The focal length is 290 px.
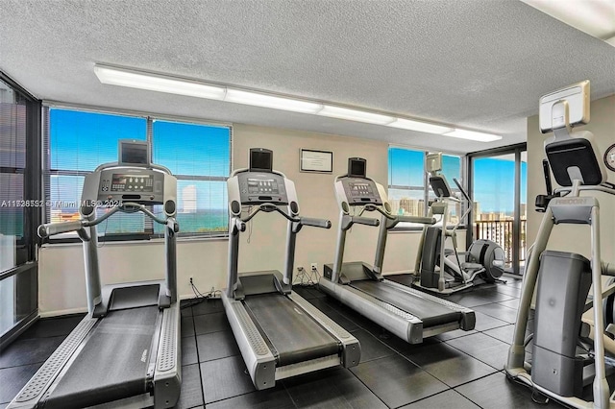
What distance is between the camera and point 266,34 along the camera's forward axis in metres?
2.23

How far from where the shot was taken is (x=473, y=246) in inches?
216

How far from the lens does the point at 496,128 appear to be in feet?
15.7

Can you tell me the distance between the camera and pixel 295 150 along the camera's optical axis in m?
5.03

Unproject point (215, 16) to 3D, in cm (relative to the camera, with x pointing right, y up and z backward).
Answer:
(-63, 129, -202)

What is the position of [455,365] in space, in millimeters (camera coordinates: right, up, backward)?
(1318, -1438, -2625)

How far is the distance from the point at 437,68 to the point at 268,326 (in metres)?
2.92

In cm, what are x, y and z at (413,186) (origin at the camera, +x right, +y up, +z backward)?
(228, 38, -632)

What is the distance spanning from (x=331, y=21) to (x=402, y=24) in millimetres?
507

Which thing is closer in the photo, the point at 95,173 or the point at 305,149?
the point at 95,173

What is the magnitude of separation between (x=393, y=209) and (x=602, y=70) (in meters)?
3.77

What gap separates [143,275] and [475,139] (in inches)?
232

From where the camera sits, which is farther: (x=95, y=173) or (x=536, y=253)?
(x=95, y=173)

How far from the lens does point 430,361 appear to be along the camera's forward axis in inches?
106

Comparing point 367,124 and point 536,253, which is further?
point 367,124

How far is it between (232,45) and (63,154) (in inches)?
116

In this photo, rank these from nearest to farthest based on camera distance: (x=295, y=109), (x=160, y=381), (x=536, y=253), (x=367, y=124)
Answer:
(x=160, y=381) < (x=536, y=253) < (x=295, y=109) < (x=367, y=124)

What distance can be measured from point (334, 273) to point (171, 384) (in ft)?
8.75

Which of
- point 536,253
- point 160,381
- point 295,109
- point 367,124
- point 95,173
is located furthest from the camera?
point 367,124

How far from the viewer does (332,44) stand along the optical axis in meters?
2.38

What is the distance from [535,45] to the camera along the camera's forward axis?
235cm

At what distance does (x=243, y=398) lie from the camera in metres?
2.17

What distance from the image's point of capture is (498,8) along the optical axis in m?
1.91
